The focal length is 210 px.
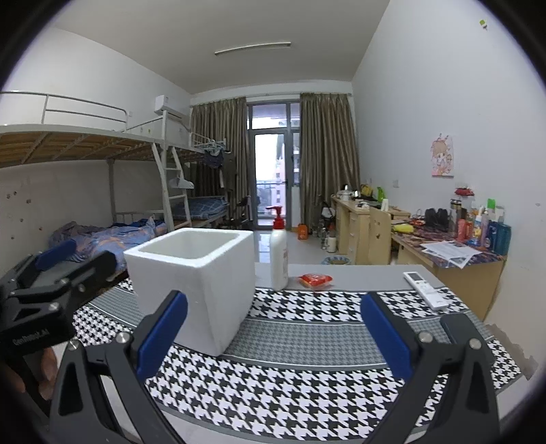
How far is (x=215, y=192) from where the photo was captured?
4.031 metres

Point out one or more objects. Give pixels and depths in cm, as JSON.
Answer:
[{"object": "white remote", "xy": [425, 290], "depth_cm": 39.0}, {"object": "mat", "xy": [307, 386], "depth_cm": 22.4}, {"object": "box", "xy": [198, 283], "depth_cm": 24.0}, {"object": "small red soft packet", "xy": [315, 279], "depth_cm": 49.0}]

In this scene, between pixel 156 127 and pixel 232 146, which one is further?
pixel 232 146

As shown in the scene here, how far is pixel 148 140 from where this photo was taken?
1.625 metres

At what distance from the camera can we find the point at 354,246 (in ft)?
6.436

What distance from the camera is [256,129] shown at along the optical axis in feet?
12.677

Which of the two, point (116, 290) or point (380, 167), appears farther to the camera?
point (380, 167)

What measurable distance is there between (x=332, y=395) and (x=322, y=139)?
13.076 ft

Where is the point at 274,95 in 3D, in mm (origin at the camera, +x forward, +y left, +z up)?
(3534, -10, 2744)

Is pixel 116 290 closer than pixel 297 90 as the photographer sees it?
Yes

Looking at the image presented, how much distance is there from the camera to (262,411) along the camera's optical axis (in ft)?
0.607

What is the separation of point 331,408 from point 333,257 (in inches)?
73.55

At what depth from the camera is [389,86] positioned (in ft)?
5.613

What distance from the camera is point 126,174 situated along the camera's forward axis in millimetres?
2344

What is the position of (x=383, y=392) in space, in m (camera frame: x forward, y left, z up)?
(0.189, -0.147, -0.214)

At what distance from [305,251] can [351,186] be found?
5.394 ft

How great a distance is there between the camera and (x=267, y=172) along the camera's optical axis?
4042 millimetres

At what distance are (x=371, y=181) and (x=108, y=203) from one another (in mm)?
3762
